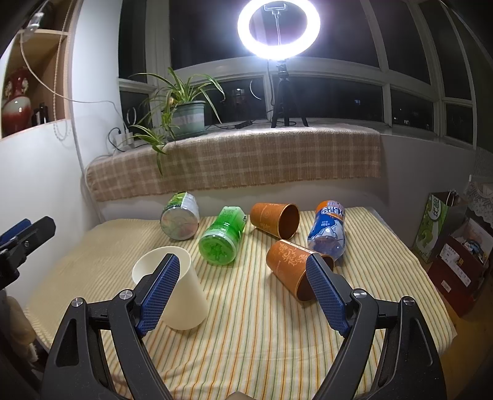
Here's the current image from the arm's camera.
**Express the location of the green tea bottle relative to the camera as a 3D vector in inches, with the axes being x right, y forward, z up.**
(-1.4, 11.8, -2.4)

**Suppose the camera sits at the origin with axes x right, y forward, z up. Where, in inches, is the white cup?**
(-2.5, 7.4, -4.6)

